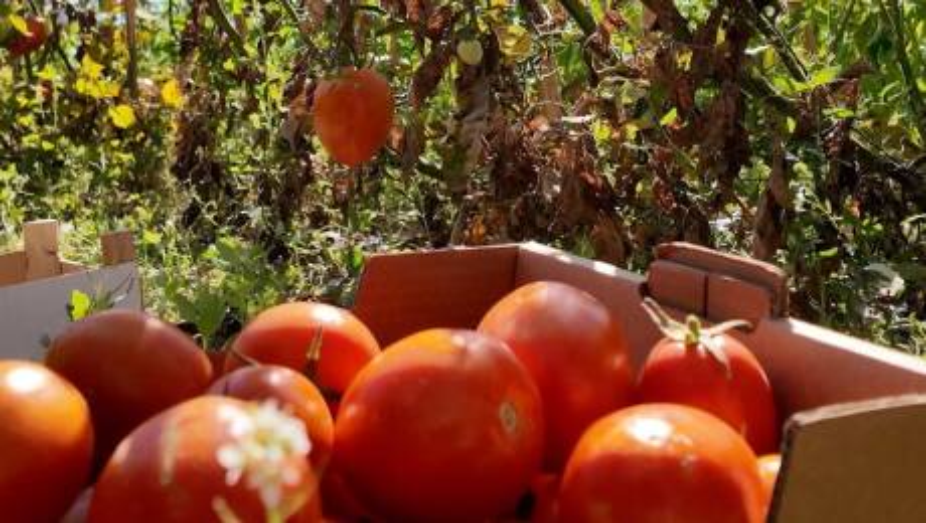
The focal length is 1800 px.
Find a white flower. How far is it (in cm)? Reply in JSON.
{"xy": [264, 451], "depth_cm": 55.9}
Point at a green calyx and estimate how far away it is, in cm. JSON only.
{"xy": [695, 332], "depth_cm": 85.1}
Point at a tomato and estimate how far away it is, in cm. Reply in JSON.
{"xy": [564, 359], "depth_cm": 84.0}
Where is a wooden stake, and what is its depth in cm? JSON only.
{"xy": [41, 248], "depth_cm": 137.5}
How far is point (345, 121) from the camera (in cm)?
136.0
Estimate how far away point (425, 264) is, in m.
1.04
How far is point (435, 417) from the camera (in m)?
0.77
